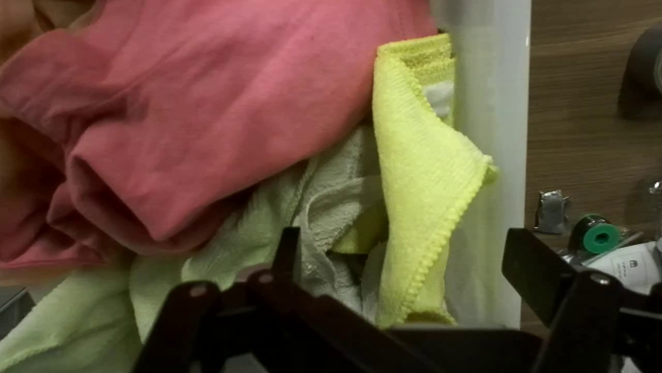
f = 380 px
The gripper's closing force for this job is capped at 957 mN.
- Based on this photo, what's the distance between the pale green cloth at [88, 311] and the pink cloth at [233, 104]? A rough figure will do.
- 14cm
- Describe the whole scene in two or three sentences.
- A pale plastic bin holds a jumble of cloths, including a pink one, a bright yellow one and some pale green ones. Black gripper fingers reach in from the bottom of the view. To the right of the bin, several small objects sit on a brown wood-grain surface.
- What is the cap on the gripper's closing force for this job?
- The closing force is capped at 957 mN.
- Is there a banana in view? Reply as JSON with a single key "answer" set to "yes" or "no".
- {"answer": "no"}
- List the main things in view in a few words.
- Pink, yellow and pale green cloths, pale bin, black gripper, small items on wood-grain surface
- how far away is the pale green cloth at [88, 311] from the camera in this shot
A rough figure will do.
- 20cm
